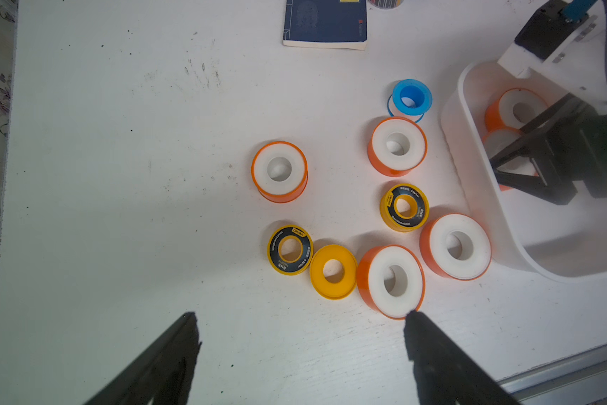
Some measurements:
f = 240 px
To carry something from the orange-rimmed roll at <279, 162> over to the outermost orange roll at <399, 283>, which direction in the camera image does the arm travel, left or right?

right

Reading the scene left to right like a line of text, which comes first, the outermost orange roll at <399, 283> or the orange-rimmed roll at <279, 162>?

the orange-rimmed roll

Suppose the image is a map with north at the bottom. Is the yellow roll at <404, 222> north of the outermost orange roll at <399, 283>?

no

